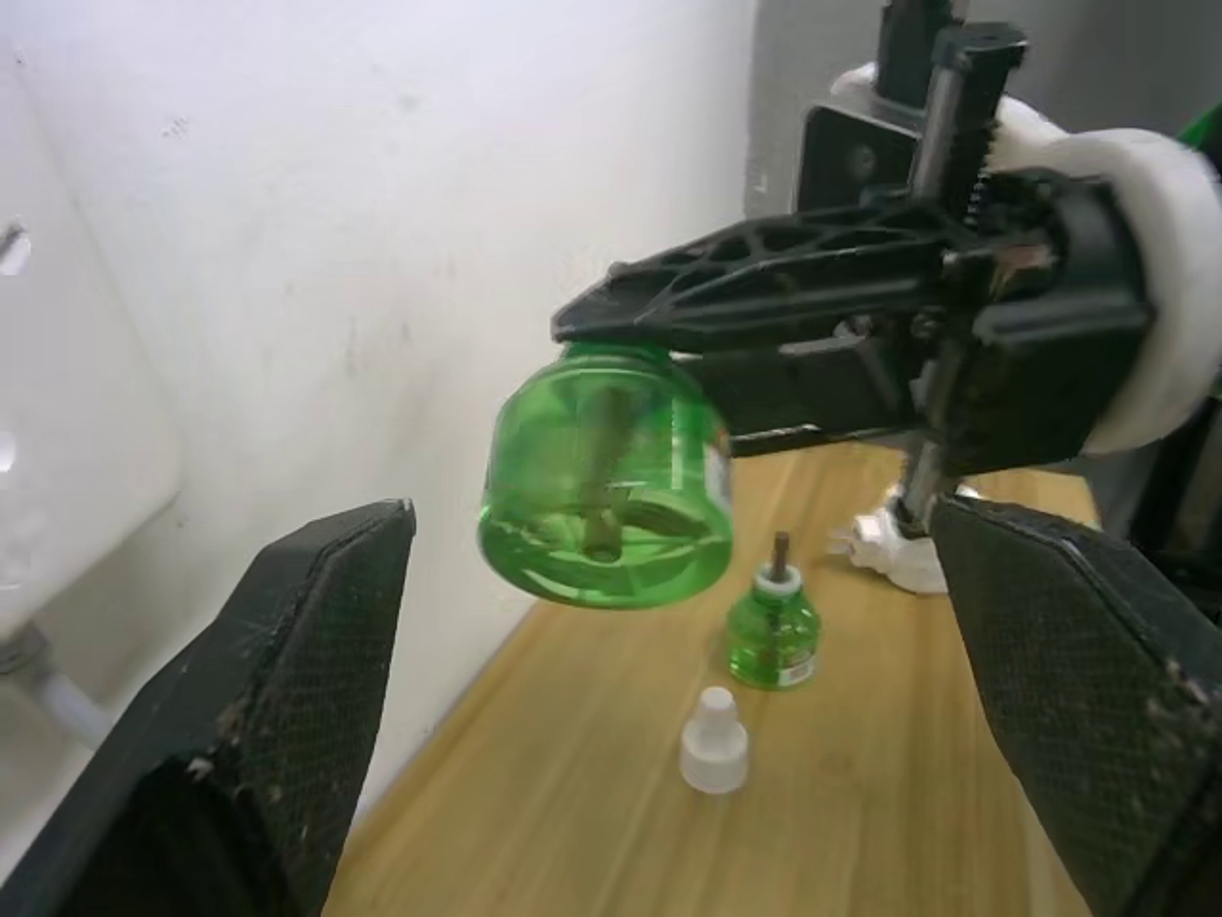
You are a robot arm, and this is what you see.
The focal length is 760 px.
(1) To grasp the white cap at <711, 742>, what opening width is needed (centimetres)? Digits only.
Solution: 2.5
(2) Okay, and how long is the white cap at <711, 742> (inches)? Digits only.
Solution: 1.6
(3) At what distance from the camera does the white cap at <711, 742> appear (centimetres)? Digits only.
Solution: 28.5
